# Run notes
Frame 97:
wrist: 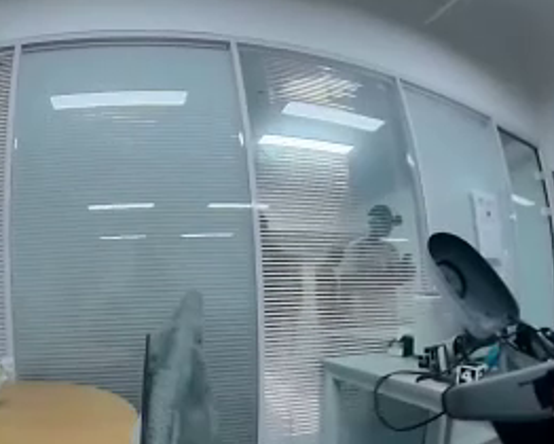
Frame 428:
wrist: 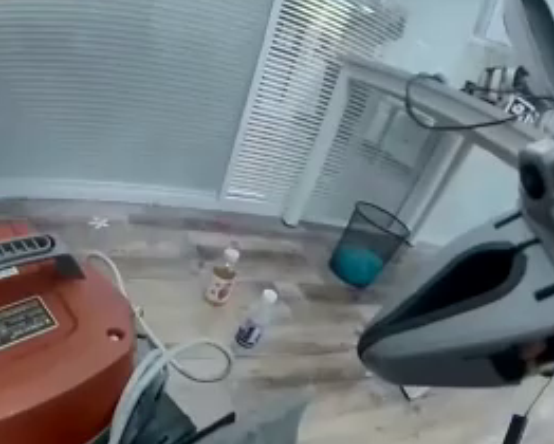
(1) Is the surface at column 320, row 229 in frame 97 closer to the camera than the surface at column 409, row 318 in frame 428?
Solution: No
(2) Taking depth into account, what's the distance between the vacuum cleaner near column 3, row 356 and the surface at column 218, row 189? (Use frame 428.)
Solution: About 1.34 m
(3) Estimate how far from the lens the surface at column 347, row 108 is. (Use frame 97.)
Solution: About 1.98 m
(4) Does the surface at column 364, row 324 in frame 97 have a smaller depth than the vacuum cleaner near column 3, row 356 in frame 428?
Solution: No
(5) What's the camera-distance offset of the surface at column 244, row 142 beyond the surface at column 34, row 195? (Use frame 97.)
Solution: About 0.50 m
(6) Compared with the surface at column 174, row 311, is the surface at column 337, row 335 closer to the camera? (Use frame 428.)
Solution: No
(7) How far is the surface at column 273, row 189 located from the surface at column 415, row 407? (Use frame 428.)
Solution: About 1.05 m
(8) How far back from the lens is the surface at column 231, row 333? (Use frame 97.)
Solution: About 1.33 m
